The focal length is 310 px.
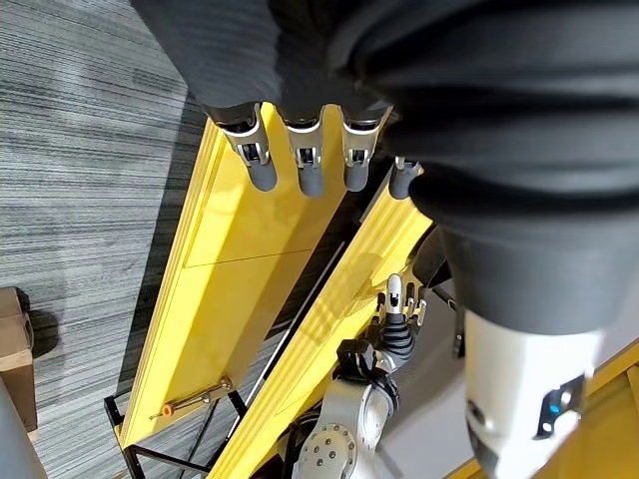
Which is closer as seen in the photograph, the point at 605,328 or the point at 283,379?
the point at 605,328

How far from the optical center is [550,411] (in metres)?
0.079

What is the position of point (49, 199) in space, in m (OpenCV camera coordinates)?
(-0.582, -0.125, 0.659)

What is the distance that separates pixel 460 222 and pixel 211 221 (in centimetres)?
70.3

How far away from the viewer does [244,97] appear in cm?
8.7

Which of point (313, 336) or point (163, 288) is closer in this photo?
point (313, 336)

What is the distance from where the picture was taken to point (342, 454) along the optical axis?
27.6 cm

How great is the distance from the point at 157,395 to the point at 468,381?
122.3 cm

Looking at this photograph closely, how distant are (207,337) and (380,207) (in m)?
0.862

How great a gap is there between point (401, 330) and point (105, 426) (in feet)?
5.182

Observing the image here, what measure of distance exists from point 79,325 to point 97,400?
18.81 inches

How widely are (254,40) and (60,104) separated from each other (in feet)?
2.386

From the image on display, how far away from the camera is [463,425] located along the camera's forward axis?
1.131 m

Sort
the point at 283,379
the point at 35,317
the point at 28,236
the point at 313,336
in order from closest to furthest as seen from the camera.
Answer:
the point at 313,336, the point at 283,379, the point at 28,236, the point at 35,317

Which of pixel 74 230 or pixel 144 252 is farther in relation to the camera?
pixel 144 252

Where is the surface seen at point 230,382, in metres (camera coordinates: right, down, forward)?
(-0.429, 0.557, 1.405)

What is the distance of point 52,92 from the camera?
55.3 cm

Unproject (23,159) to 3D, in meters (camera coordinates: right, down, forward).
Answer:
(-0.570, -0.188, 0.587)

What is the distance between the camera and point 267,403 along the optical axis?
0.563 meters

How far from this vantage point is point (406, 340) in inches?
14.04

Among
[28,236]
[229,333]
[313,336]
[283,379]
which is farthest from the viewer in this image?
[229,333]

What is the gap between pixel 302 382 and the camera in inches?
20.96

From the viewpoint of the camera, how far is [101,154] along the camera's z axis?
2.200ft
